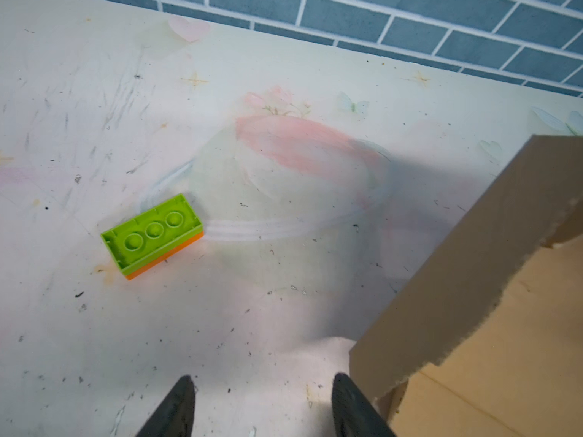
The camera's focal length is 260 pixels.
A puck slides from the small green toy brick at pixel (x=166, y=228) horizontally toward the left border of the image. Will it go over the image's central vertical line? Answer: no
Where, left or right, would the small green toy brick at pixel (x=166, y=228) be in a top-bottom flipped copy of the picture? Answer: left
Would shoving the orange underside leftward bring it closer to the middle of the picture? Answer: no
If the gripper moved sideways into the orange underside, which side of the gripper, right or left, would trail behind the contact, as the camera sees it? Answer: right
